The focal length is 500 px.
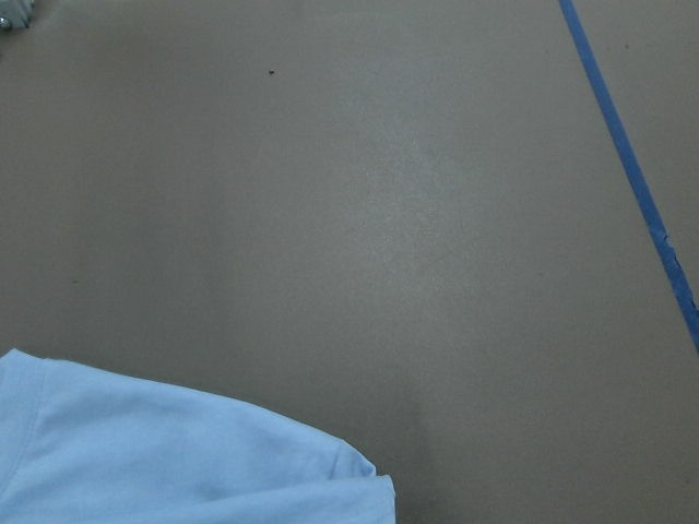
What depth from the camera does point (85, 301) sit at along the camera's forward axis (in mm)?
264

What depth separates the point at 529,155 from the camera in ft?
1.022

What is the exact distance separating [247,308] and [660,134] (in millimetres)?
279

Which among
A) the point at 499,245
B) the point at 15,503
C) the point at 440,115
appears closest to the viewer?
the point at 15,503

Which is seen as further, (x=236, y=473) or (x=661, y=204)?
(x=661, y=204)

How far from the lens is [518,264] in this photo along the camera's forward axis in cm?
28.1

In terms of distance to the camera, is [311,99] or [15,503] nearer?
[15,503]

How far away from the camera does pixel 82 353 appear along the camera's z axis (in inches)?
9.94

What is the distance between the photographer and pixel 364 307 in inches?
10.53

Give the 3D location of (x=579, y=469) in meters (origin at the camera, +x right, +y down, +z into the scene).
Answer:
(0.108, 0.099, 0.237)

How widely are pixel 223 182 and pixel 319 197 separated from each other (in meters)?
0.057

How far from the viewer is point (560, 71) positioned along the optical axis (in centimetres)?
34.1

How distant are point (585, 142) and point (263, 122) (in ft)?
0.664

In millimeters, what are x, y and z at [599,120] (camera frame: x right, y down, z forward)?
(160, -90, 324)

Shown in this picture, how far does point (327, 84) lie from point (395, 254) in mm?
129

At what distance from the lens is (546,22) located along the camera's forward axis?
360mm

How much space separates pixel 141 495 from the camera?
8.89 inches

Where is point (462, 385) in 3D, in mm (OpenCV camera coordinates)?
(56, 63, 252)

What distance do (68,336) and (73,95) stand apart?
0.525ft

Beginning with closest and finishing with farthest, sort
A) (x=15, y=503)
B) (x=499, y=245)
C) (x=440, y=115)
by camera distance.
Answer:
(x=15, y=503), (x=499, y=245), (x=440, y=115)

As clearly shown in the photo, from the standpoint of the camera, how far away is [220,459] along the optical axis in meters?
0.233

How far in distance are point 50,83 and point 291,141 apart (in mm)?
161

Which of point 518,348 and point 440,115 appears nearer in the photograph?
point 518,348
